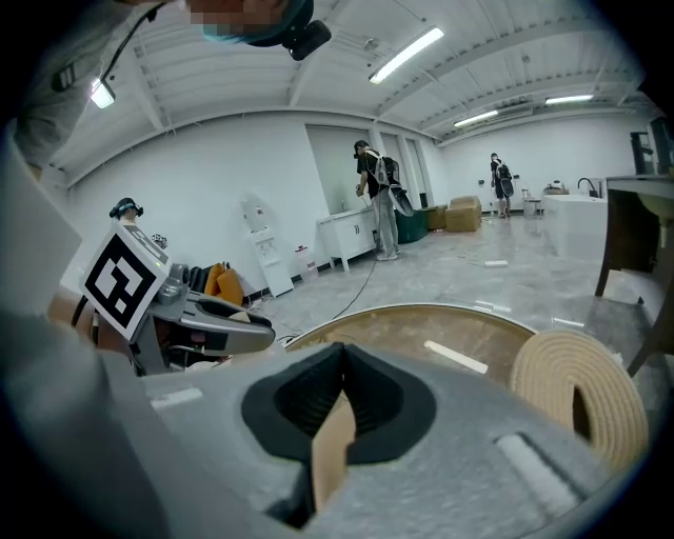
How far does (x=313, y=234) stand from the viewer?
2.479 m

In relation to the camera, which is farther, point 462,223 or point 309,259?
point 462,223

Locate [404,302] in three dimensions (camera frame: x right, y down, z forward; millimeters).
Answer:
(491, 312, 1168)

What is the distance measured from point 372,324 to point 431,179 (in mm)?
5072

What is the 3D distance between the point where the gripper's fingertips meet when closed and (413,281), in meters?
1.524

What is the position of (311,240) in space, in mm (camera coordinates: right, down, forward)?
(-480, -347, 2473)

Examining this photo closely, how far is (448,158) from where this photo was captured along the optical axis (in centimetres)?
412.4

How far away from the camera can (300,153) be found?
7.284 feet

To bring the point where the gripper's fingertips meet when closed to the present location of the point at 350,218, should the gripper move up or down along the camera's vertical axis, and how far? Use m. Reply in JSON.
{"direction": "up", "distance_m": 0.683}

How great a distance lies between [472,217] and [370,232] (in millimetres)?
2063

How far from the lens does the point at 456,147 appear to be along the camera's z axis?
12.330 ft

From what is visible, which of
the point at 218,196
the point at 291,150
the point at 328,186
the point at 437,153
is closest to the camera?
the point at 218,196

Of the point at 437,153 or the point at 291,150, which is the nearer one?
the point at 291,150

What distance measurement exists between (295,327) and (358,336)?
40.03 inches

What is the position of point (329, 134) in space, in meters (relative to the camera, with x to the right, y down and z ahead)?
(-0.235, -2.403, 2.506)

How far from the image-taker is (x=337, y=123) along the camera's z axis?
2.474m

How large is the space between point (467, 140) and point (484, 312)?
239.21 inches

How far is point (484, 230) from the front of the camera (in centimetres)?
241.5

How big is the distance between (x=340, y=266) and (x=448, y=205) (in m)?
3.092

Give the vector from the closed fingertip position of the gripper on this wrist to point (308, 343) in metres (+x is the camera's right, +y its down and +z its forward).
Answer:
(-0.080, 0.158, 0.276)

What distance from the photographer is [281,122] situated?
1990 mm

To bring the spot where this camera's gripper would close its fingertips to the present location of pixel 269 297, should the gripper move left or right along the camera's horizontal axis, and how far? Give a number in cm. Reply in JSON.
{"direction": "left", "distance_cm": 99.5}

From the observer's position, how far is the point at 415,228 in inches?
114.64

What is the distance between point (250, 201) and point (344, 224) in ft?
4.246

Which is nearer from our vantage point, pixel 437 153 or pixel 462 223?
pixel 462 223

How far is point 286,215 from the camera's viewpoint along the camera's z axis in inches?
88.35

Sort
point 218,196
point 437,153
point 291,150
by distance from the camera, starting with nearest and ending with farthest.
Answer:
point 218,196
point 291,150
point 437,153
